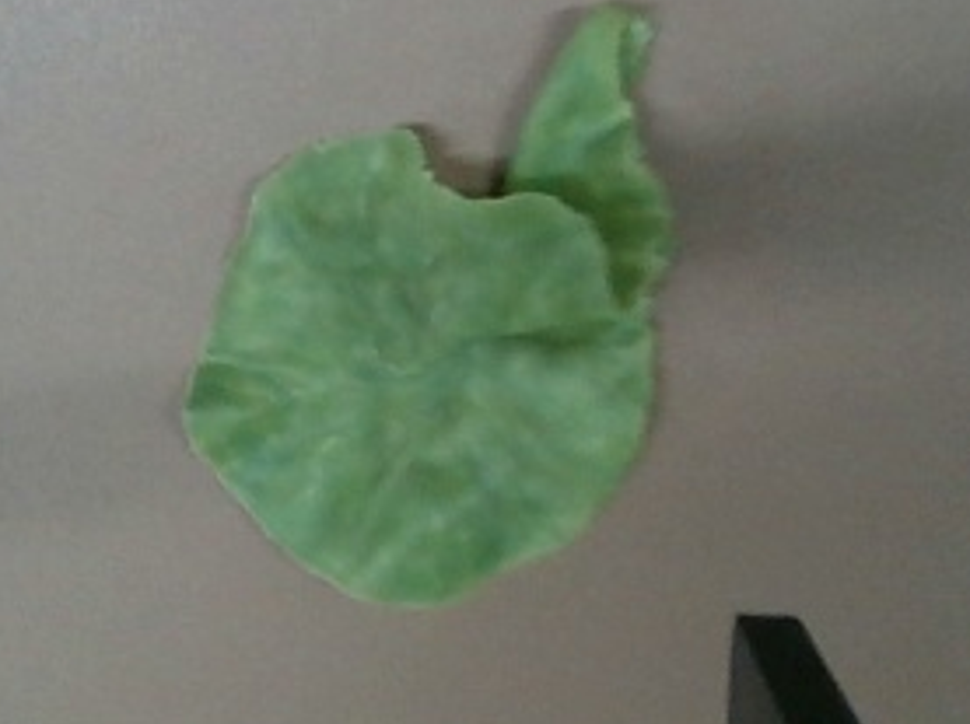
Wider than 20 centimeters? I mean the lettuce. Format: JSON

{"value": false}

